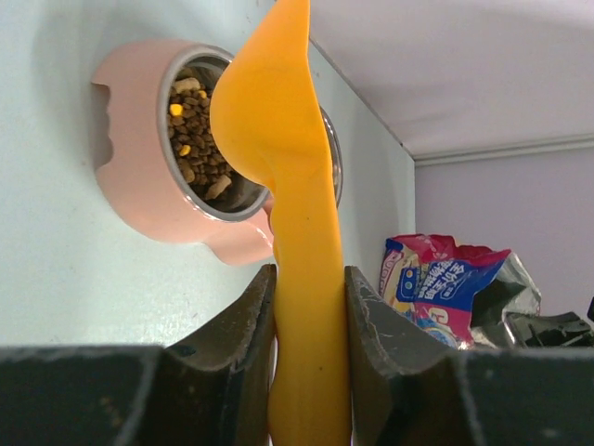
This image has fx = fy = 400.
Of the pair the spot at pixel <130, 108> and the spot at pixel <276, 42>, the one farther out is the spot at pixel <130, 108>.
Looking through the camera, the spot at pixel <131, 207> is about 282 mm away.
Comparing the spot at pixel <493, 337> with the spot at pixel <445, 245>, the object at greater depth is the spot at pixel <445, 245>.
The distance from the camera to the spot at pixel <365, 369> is 79 mm.
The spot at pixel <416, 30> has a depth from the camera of 565 mm.
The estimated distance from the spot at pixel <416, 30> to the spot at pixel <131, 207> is 484 mm.
